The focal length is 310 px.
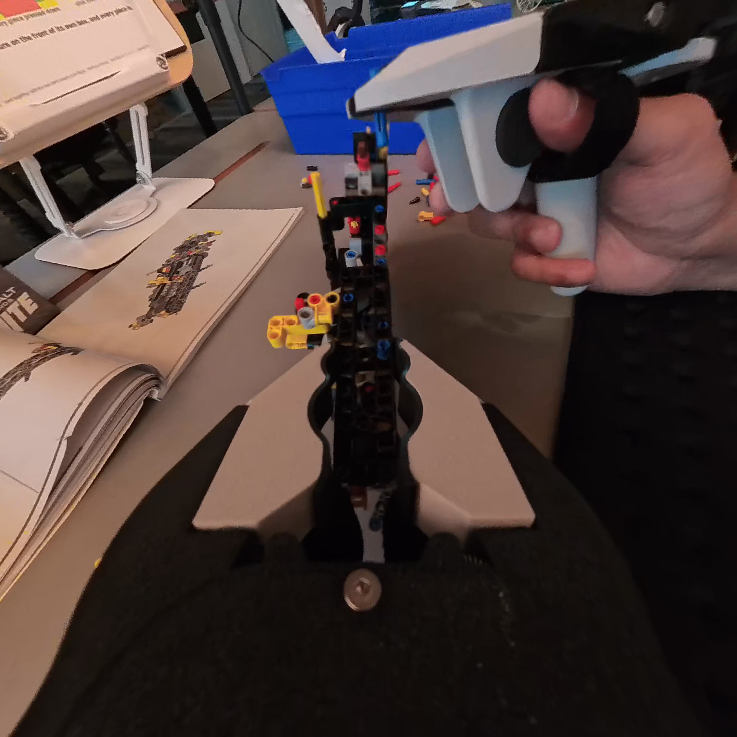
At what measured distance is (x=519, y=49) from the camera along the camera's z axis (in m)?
0.10

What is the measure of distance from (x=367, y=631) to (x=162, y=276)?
396 millimetres

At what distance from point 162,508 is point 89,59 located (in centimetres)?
49.1

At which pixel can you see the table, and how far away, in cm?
[461,279], 26.8 cm

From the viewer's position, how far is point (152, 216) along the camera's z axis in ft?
1.44

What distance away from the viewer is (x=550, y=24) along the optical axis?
0.335 ft

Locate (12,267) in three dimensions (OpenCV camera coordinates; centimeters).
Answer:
(-47.1, -13.3, 42.0)

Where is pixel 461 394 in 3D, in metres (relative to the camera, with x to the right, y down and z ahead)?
(0.029, 0.008, 0.098)

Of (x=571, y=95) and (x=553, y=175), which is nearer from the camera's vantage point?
(x=571, y=95)

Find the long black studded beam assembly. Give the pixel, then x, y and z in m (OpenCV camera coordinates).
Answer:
(362, 320), at (-0.003, -0.021, 0.140)

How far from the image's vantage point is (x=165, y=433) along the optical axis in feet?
0.73

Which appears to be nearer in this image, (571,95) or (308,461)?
(308,461)

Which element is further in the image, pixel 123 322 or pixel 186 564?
pixel 123 322

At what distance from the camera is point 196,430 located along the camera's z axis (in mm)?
221

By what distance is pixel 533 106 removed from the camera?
0.383 feet

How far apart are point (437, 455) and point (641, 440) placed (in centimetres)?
13.6

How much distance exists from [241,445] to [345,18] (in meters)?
0.90

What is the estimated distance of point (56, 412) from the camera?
0.20 m

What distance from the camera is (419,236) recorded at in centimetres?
31.6
